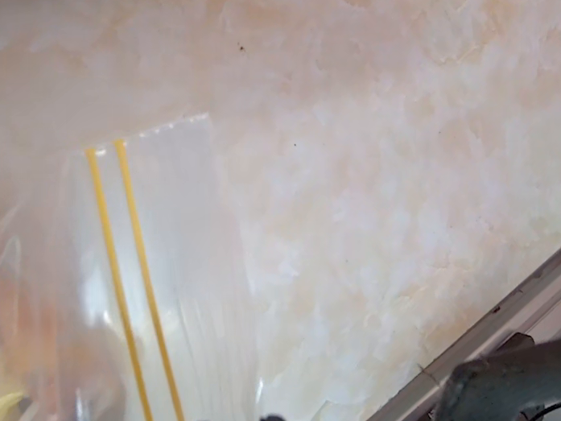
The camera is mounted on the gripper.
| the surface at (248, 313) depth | 29.2 centimeters. |
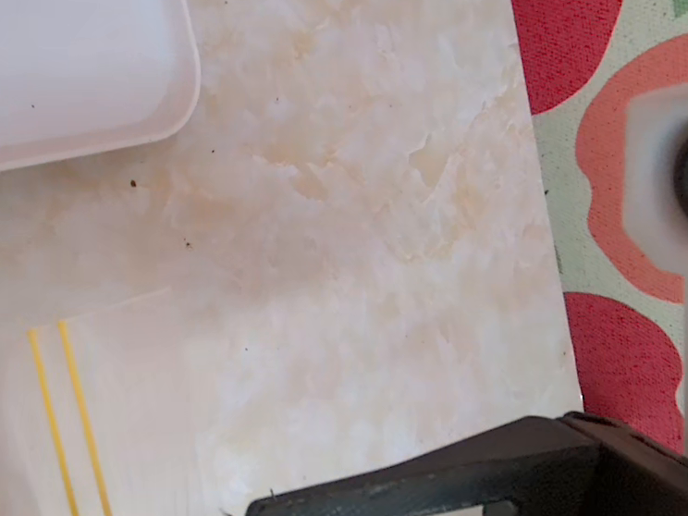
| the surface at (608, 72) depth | 58.3 centimeters. |
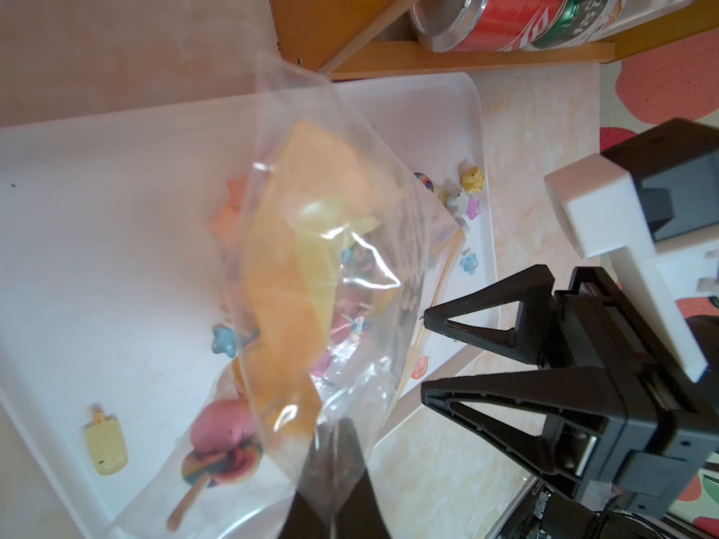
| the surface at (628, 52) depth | 43.0 centimeters. |
